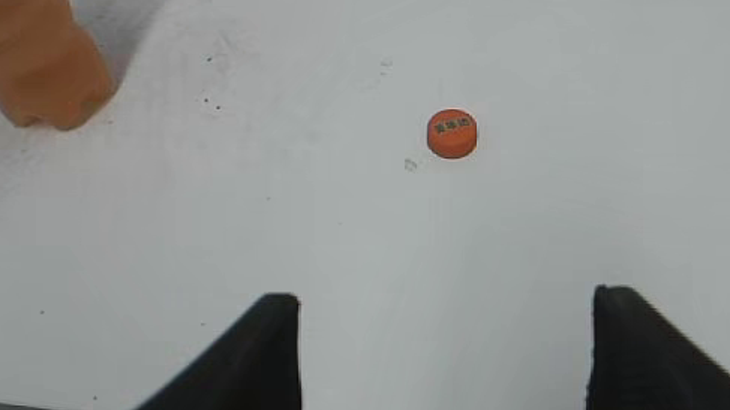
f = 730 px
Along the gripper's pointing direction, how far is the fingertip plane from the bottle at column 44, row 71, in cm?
Looks like 29.3 centimetres.
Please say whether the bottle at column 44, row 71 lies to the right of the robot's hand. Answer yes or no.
no
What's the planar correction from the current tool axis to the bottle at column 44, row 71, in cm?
Move 21.0 centimetres left and 3.1 centimetres down.
